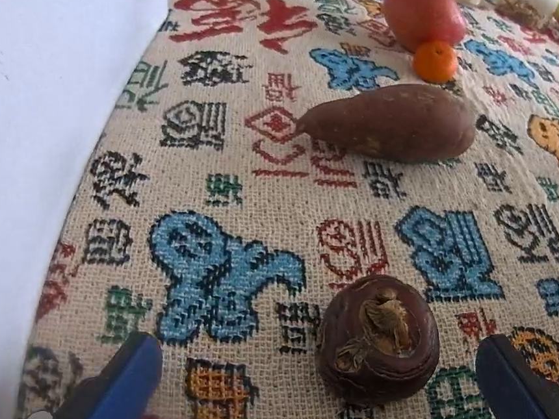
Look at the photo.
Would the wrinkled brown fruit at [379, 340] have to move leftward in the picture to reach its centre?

yes

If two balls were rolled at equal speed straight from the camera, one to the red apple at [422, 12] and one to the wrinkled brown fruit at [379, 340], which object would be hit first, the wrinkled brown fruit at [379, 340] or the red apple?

the wrinkled brown fruit

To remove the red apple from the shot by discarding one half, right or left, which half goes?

right

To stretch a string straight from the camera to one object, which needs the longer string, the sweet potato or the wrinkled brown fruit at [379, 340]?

the sweet potato

